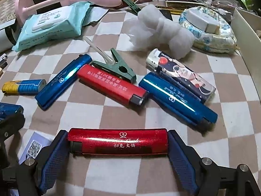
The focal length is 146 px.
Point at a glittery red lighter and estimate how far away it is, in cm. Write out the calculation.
Pixel: (117, 141)
Endpoints: (117, 129), (117, 156)
Size in pixels = 156 - 129 = 27 px
True size ≈ 2.1 cm
Depth = focal length × true size / size in pixels = 146 × 2.1 / 27 = 11.4 cm
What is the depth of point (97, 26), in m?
0.216
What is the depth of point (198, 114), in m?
0.108
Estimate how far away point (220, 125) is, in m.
0.106
